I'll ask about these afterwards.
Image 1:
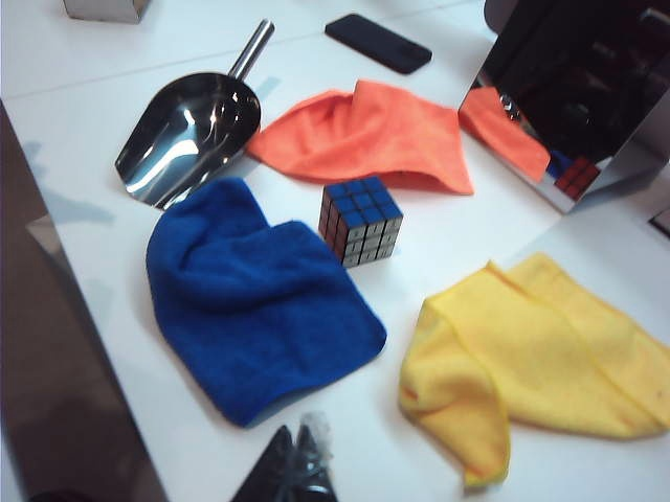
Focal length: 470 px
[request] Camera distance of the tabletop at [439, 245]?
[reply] It's 0.49 m away.
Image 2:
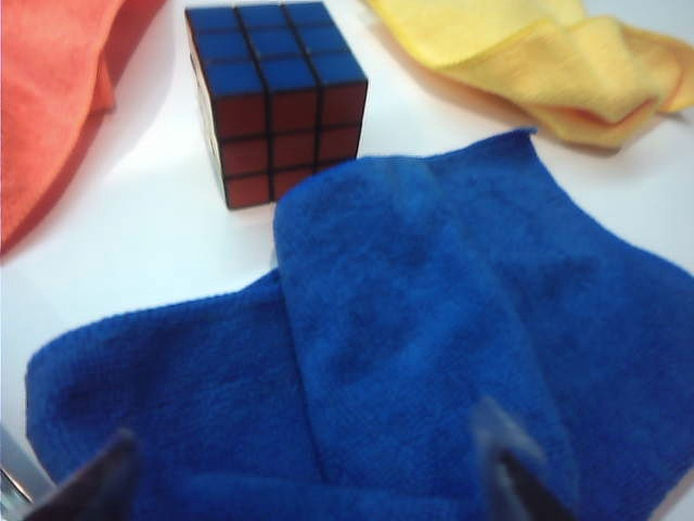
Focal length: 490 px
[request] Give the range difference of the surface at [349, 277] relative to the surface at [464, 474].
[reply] 0.03 m.
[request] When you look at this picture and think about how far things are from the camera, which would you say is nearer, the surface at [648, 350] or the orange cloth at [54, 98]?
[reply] That's the surface at [648, 350].
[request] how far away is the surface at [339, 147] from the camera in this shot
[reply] Looks like 0.20 m.
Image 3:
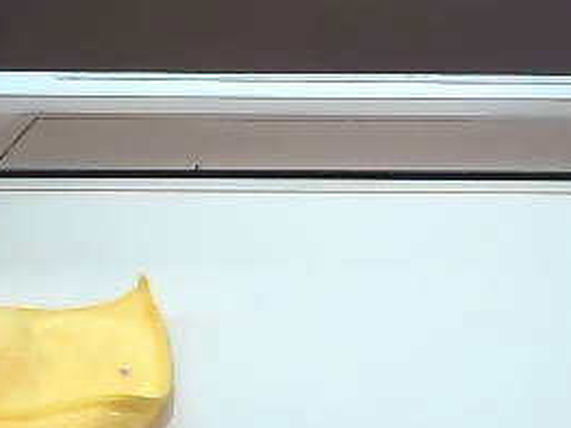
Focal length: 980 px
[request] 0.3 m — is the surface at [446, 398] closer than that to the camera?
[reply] No.
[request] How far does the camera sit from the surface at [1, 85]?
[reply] It's about 0.72 m away.
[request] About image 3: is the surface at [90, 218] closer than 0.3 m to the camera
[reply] No.
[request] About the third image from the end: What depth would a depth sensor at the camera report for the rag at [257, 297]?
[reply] I'd say 0.39 m.
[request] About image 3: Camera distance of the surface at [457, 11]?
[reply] Somewhere near 0.66 m.
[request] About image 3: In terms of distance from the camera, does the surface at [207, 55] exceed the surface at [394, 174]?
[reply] Yes.
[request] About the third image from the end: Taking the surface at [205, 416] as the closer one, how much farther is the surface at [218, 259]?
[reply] My estimate is 0.06 m.
